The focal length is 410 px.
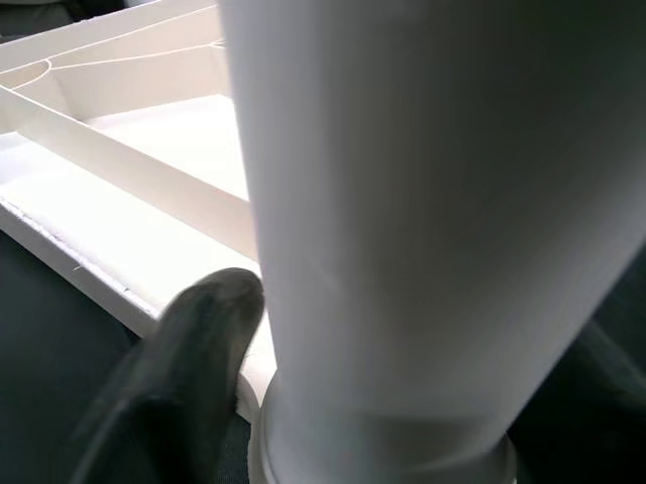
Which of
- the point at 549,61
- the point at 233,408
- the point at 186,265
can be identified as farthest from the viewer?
the point at 186,265

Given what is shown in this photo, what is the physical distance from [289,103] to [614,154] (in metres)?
0.041

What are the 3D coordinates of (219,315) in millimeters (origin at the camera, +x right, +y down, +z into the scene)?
(-17, 13, 68)

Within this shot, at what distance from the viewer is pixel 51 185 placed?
19.2 cm

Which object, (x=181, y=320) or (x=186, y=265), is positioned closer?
(x=181, y=320)

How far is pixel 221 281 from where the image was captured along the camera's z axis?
0.078m

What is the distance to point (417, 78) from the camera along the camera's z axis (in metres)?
0.045

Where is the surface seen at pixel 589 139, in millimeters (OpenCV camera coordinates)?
(31, -11, 46)

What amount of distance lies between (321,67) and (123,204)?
15.2 cm

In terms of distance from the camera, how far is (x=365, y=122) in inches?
1.96

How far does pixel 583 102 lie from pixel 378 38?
23 mm

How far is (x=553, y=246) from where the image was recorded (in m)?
0.054

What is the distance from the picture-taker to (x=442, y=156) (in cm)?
4.8

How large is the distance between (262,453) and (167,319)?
33mm

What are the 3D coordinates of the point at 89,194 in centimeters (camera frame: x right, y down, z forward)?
(-10.6, -2.0, 18.4)

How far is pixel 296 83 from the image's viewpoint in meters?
0.054

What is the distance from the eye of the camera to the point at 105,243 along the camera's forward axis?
0.512ft

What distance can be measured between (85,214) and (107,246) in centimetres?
2.9

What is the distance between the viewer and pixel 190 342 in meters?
0.062

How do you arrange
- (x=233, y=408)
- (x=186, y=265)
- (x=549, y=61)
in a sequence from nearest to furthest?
(x=549, y=61)
(x=233, y=408)
(x=186, y=265)

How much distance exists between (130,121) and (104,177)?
0.226 ft

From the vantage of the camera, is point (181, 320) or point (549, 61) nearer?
point (549, 61)

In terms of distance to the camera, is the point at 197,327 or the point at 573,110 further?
the point at 197,327
